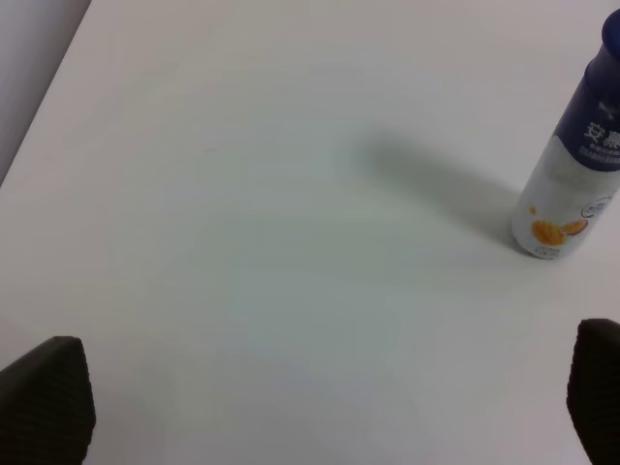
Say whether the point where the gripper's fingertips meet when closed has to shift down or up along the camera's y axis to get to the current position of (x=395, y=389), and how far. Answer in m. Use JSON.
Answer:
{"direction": "down", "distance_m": 0.069}

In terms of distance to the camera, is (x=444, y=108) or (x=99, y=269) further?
(x=444, y=108)

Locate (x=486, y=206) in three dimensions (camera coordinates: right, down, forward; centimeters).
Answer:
(12.9, -2.0, 44.1)

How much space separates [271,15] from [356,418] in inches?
15.01

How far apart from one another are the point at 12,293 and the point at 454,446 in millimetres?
304

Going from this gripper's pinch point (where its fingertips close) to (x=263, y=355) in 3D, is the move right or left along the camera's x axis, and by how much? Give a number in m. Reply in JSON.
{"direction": "left", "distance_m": 0.036}

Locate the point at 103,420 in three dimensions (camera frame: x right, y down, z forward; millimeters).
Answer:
(-126, 112, 358)

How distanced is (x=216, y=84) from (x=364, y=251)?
0.20m

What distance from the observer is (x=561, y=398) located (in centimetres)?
36.5

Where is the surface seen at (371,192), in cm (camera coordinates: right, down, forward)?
(4.5, -3.2, 44.8)

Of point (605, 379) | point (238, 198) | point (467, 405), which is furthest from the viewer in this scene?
point (238, 198)

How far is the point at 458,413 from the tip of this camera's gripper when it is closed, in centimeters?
26.7

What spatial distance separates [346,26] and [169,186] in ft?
0.76

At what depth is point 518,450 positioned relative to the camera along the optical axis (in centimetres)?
34.8

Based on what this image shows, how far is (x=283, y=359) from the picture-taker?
37.8 cm

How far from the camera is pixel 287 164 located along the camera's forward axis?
0.46 m

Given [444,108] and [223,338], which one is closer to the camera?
[223,338]

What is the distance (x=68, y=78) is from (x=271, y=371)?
0.32 meters

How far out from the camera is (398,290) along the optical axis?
1.325ft

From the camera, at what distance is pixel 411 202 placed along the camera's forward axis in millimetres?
443

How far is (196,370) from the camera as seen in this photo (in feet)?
1.23

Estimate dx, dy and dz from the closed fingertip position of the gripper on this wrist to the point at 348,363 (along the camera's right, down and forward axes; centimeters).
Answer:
(1.9, 5.5, 25.6)

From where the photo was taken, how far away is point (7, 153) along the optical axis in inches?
20.09

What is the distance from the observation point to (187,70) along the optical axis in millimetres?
520

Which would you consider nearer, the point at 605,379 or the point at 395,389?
the point at 605,379

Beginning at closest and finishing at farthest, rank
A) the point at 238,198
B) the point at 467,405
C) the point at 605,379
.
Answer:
the point at 605,379 → the point at 467,405 → the point at 238,198

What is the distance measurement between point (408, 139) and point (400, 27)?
13.6 centimetres
